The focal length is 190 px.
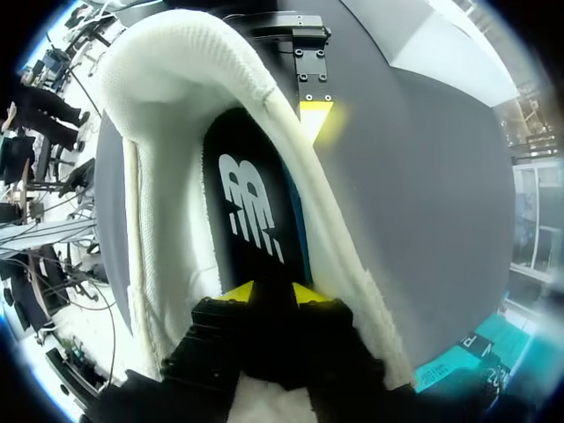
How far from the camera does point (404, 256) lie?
13.2cm

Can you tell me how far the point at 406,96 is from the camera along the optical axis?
123 millimetres

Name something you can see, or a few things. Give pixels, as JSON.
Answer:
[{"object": "dark insole", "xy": [251, 212]}]

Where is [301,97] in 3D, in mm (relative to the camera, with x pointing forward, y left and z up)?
(90, -14, 66)

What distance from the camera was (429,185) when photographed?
128 mm

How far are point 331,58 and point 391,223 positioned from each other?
0.527ft

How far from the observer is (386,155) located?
0.422 feet

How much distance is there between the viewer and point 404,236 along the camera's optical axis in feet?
0.43

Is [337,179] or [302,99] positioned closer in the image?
[302,99]

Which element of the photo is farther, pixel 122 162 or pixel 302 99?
pixel 122 162

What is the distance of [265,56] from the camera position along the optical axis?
0.13m

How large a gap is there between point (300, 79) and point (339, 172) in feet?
0.24

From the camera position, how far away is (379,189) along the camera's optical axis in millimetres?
130

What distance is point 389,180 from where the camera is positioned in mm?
130

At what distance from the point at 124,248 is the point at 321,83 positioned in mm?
221

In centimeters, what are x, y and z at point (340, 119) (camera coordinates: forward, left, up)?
(12.9, -5.1, 7.5)

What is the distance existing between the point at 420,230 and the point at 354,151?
94 millimetres

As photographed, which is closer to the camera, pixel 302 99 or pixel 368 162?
pixel 302 99
